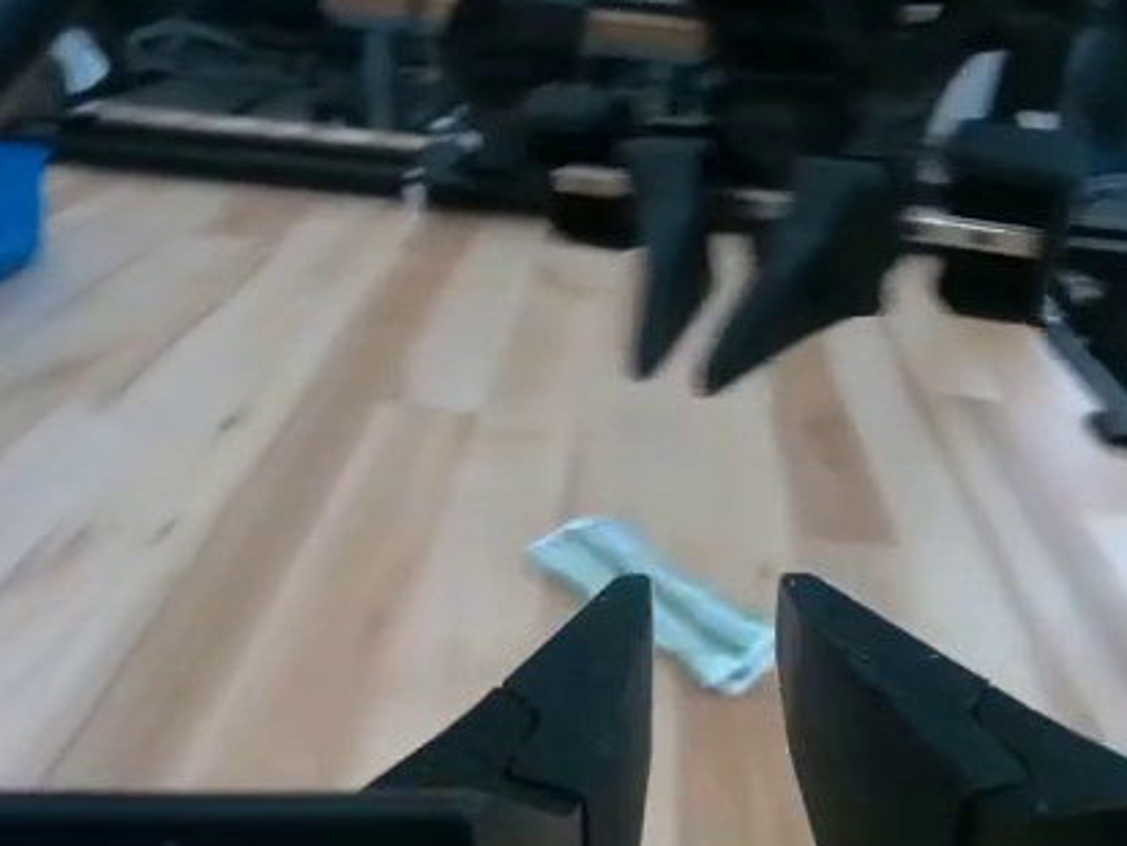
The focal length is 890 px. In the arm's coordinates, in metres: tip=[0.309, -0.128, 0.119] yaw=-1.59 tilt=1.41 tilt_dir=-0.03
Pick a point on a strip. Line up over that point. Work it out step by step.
Strip: at (689, 618)
Spot straight below the gripper: below the image
Offset right in the image ≈ 0.013 m
Offset up in the image ≈ 0.143 m
Image right, in the arm's axes = (cos(yaw), sin(yaw)) = (cos(-1.59), sin(-1.59)) = (-0.019, -1.000)
Image up, in the arm's axes = (-sin(yaw), cos(yaw)) = (1.000, -0.019)
Move = offset right * image right + offset up * image up = 0.013 * (-0.019, -1.000) + 0.143 * (1.000, -0.019) = (0.143, -0.016) m
Goal = tip + move = (0.309, -0.128) + (0.143, -0.016) = (0.452, -0.144) m
Length of the move = sqrt(0.143^2 + (-0.016)^2) = 0.144 m
Lined up before the move (within 0.02 m)? 0.144 >= 0.02, so no
